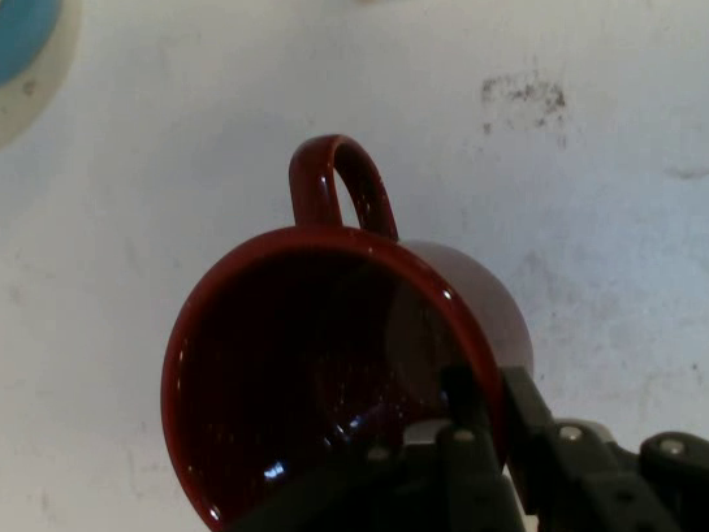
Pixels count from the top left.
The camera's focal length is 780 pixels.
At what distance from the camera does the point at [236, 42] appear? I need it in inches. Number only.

14.5

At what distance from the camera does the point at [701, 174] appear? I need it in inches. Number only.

12.3

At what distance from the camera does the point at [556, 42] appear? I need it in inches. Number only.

13.2

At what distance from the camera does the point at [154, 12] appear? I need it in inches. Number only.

15.0

